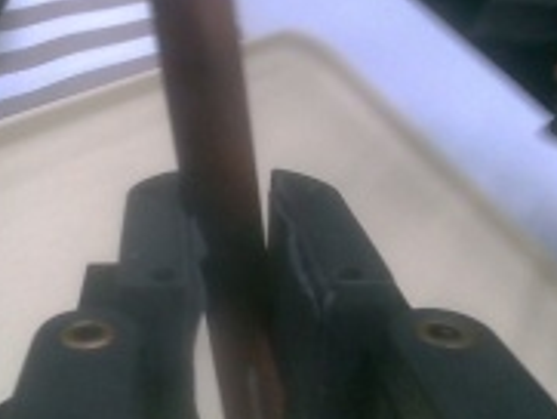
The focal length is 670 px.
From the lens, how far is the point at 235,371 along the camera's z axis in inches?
3.72

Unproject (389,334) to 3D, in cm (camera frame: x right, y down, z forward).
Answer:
(1.1, 1.3, 7.1)

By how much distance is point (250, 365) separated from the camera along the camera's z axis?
94 mm

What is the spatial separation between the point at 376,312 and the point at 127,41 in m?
0.28

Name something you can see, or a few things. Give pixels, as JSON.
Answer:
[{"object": "handle", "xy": [220, 201]}]

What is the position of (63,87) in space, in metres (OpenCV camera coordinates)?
(-0.092, -0.052, 0.274)

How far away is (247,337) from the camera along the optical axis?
0.305 feet

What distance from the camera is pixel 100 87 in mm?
267

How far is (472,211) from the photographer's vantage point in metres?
0.40

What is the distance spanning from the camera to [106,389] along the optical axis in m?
0.06

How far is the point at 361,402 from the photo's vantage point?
7.7 centimetres

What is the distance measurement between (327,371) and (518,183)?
42.7 cm

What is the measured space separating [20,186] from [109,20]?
12.9cm

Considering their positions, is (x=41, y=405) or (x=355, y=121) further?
(x=355, y=121)

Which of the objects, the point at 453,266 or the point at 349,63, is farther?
the point at 349,63

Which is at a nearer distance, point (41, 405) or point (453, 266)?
point (41, 405)

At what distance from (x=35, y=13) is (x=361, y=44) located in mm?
248

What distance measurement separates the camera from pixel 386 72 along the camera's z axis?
468mm
